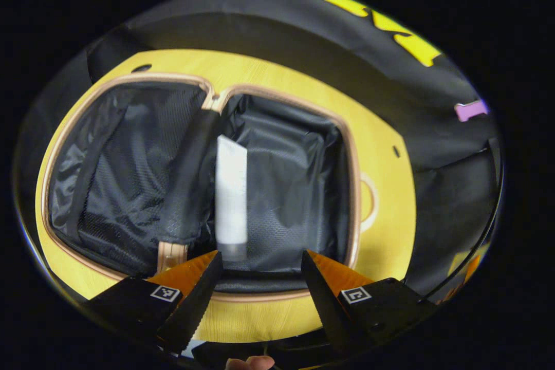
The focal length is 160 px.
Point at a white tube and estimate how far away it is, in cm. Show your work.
Pixel: (232, 153)
Edges: (215, 198), (246, 198)
Size in pixels = 246 − 215 = 31 px
Real size ≈ 3.8 cm
Depth = focal length × real size ÷ size in pixels = 160 × 3.8 ÷ 31 = 19.6 cm
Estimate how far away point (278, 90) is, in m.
0.309
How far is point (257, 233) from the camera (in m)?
0.215
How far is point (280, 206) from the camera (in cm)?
23.4
